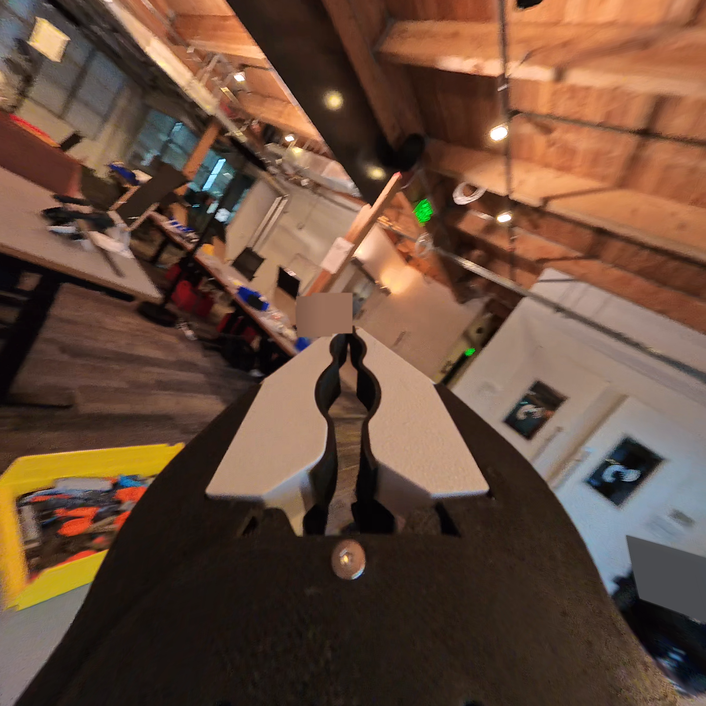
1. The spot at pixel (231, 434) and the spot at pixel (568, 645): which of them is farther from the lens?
The spot at pixel (231, 434)
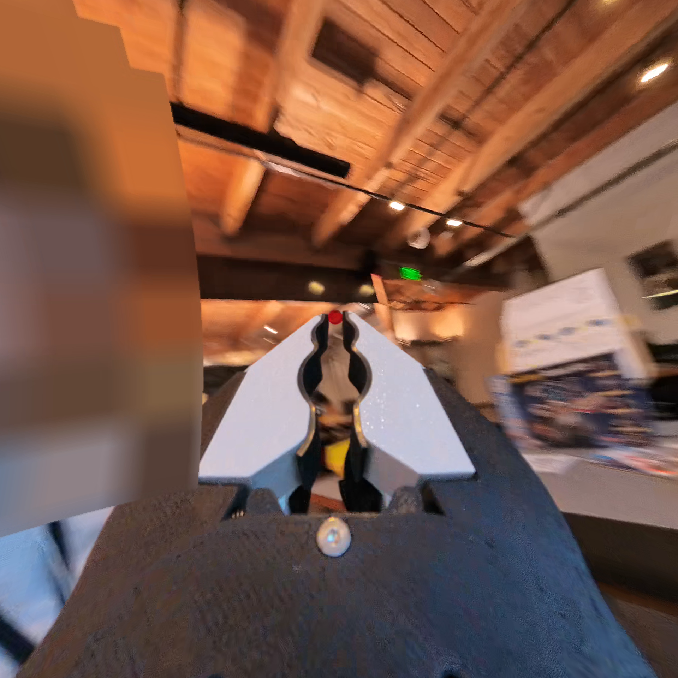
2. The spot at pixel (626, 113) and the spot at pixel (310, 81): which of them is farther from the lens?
The spot at pixel (626, 113)
